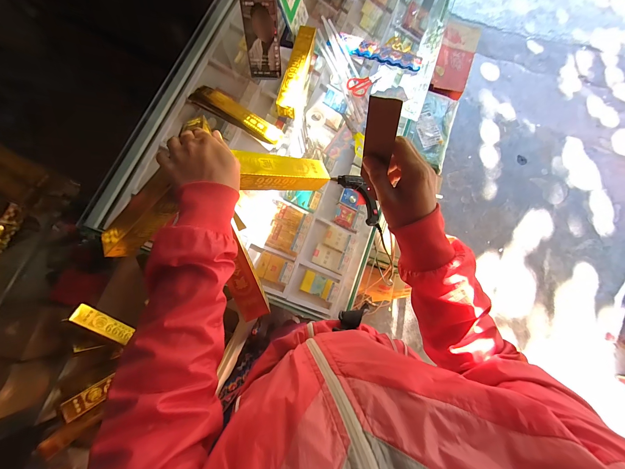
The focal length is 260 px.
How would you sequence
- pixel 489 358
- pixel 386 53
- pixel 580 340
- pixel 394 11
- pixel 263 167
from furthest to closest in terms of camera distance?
pixel 580 340 > pixel 394 11 > pixel 386 53 > pixel 263 167 > pixel 489 358

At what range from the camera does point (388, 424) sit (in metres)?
0.196

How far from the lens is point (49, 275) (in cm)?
74.3

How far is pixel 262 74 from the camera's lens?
25.12 inches

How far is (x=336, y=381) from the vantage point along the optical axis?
9.55 inches

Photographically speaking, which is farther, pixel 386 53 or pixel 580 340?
pixel 580 340

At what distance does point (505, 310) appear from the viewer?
1.278 meters

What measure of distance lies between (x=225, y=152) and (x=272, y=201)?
366mm

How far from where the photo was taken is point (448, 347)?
12.71 inches

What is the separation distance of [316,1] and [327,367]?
99.6 cm

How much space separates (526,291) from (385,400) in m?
1.478

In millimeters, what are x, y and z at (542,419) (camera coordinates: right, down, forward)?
(159, 128, 182)

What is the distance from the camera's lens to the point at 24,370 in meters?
0.633

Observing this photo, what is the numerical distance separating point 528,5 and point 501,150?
1191mm

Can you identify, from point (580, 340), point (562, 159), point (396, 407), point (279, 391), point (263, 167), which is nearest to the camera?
point (396, 407)

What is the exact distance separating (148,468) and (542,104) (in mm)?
2179

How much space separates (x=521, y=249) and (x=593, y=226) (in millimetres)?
392

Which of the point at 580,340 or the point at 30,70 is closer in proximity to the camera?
the point at 580,340

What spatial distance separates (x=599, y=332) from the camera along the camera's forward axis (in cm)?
125.2

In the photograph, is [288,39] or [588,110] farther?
[588,110]

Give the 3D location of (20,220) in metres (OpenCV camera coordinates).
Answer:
(-0.607, -0.029, 0.546)

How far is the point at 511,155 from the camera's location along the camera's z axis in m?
1.436

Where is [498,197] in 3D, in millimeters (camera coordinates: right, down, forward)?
(981, -196, 1390)
